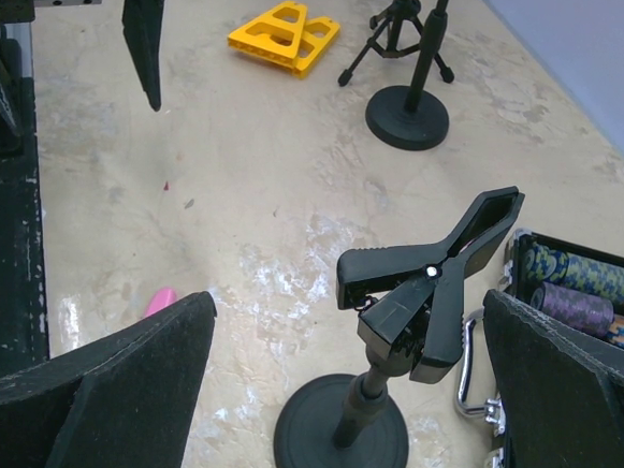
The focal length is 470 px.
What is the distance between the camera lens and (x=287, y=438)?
369 millimetres

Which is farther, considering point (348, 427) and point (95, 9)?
point (95, 9)

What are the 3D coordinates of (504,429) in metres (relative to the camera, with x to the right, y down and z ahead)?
(0.154, 0.157, 0.356)

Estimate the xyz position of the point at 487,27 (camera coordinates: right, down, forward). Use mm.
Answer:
(291, -344, 757)

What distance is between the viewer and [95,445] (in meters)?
0.08

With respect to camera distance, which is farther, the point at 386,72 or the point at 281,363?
the point at 386,72

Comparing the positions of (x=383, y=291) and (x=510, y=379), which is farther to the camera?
(x=383, y=291)

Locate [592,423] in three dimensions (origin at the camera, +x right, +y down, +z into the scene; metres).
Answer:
(0.053, 0.036, 0.082)

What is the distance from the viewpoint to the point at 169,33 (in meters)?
0.67

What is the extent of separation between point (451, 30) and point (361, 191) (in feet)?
1.27

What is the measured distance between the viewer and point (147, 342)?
0.10m

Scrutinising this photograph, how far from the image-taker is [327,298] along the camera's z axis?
45.5cm

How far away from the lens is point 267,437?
0.38 m

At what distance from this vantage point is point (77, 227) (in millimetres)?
484

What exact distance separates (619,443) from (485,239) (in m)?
0.09

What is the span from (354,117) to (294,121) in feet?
0.26

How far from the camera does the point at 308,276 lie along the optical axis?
0.47 meters

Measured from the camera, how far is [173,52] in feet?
2.14

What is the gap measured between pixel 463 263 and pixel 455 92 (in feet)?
1.84

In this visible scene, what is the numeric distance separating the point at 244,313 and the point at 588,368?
37.8 cm

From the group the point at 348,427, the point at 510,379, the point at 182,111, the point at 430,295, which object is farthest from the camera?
the point at 182,111

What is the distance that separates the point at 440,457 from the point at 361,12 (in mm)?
658

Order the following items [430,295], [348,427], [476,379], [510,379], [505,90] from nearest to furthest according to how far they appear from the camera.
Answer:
[510,379], [430,295], [348,427], [476,379], [505,90]
